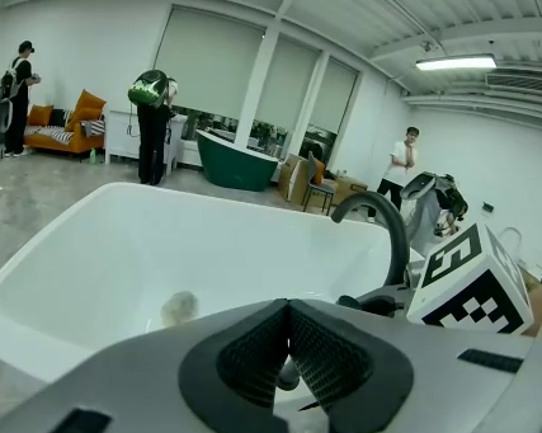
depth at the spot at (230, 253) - 85 centimetres
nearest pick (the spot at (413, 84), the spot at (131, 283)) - the spot at (131, 283)
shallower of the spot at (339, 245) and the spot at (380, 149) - the spot at (339, 245)
